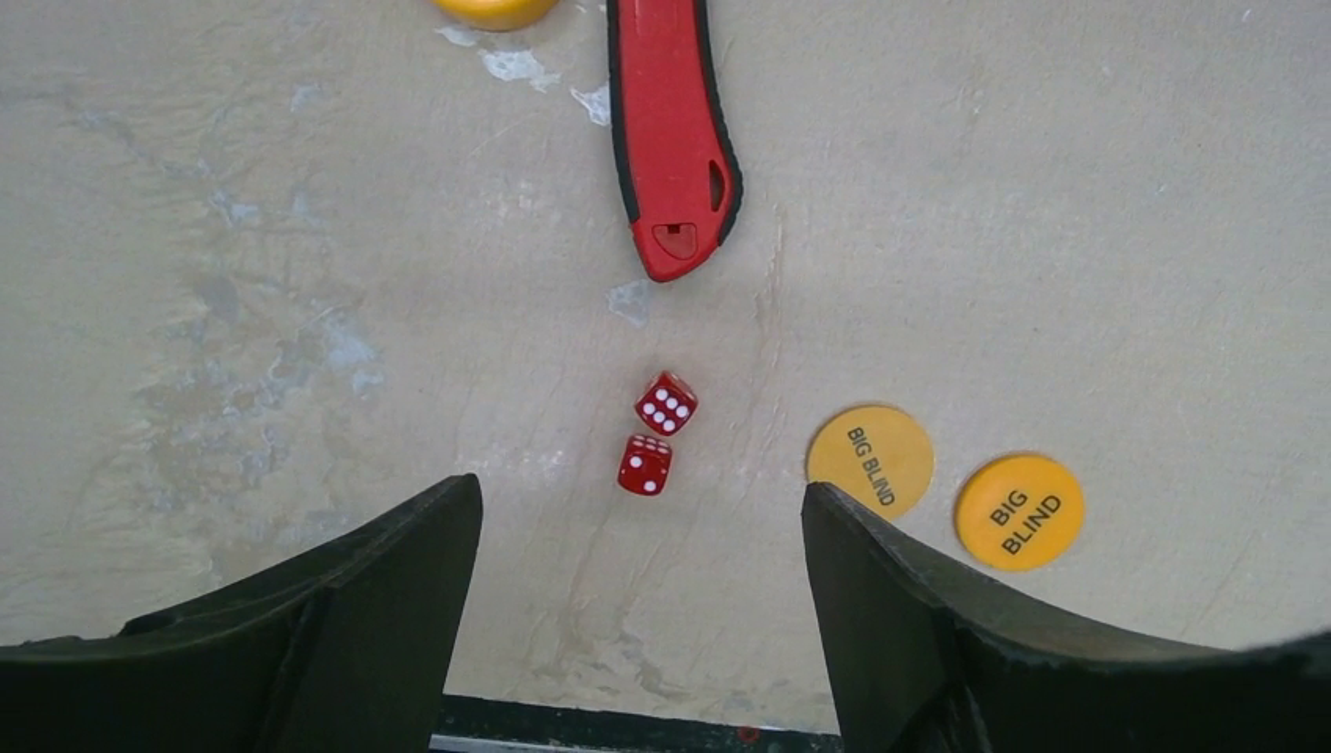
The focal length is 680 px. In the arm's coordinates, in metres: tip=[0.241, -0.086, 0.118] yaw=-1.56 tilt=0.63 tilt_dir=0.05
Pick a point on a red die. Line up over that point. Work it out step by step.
Red die: at (667, 407)
Going straight down, the gripper lands at: (659, 394)
Offset right in the picture ≈ 0.003 m
Offset up in the picture ≈ -0.005 m
Picture right, in the arm's axes = (cos(yaw), sin(yaw)) = (cos(-1.56), sin(-1.56)) = (0.011, -1.000)
Picture up, in the arm's axes = (-sin(yaw), cos(yaw)) = (1.000, 0.011)
Move = offset right × picture right + offset up × picture up = 0.003 × (0.011, -1.000) + (-0.005) × (1.000, 0.011) = (-0.005, -0.003) m
New position = tip + move = (0.241, -0.086) + (-0.005, -0.003) = (0.236, -0.089) m
Distance to move = √((-0.005)² + (-0.003)²) = 0.006 m
Lined up before moving (within 0.02 m)? 0.006 < 0.02, so yes
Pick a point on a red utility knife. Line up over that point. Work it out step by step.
Red utility knife: at (681, 187)
Going straight down, the gripper lands at: (659, 394)
Offset right in the picture ≈ 0.008 m
Offset up in the picture ≈ 0.070 m
Picture right, in the arm's axes = (cos(yaw), sin(yaw)) = (cos(-1.56), sin(-1.56)) = (0.011, -1.000)
Picture up, in the arm's axes = (-sin(yaw), cos(yaw)) = (1.000, 0.011)
Move = offset right × picture right + offset up × picture up = 0.008 × (0.011, -1.000) + 0.070 × (1.000, 0.011) = (0.070, -0.007) m
New position = tip + move = (0.241, -0.086) + (0.070, -0.007) = (0.311, -0.093) m
Distance to move = √(0.070² + (-0.007)²) = 0.070 m
Lined up before moving (within 0.02 m)? 0.070 ≥ 0.02, so no
